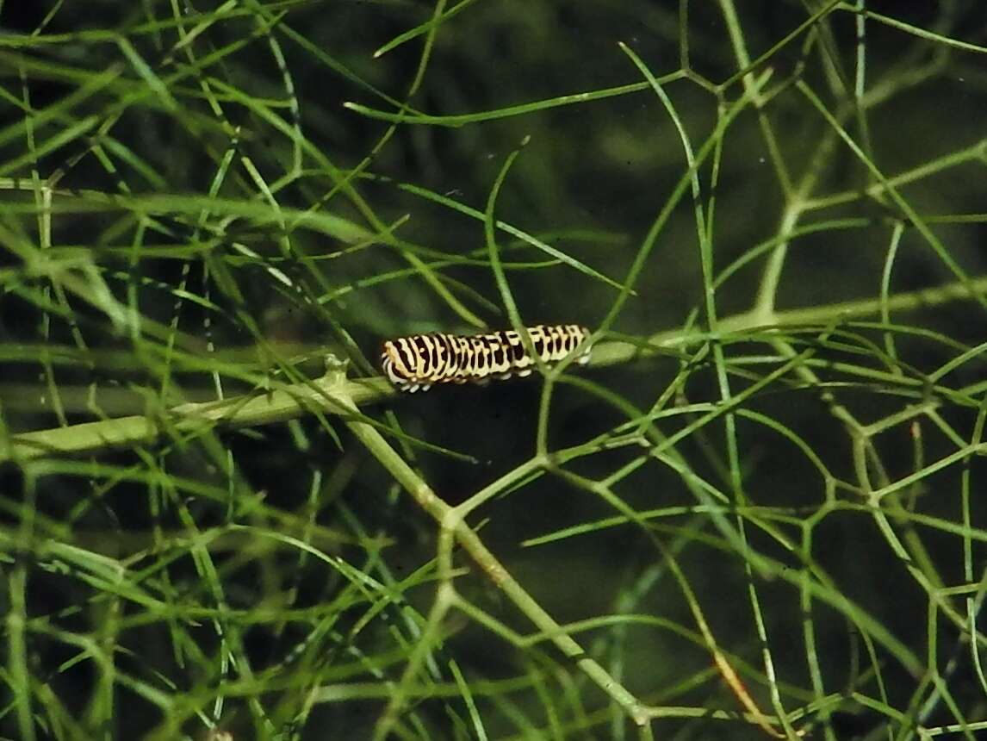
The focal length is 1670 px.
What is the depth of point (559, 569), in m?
0.23
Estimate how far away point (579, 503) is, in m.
0.23
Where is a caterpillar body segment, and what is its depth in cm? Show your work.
Location: (477, 356)
Endpoints: (382, 365), (587, 342)
Apparent size = √((587 − 382)² + (365 − 342)²) = 206 px
True size ≈ 2.5 cm
Depth = focal length × true size ÷ apparent size = 1670 × 2.5 ÷ 206 = 20.3 cm
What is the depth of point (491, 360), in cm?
20.3
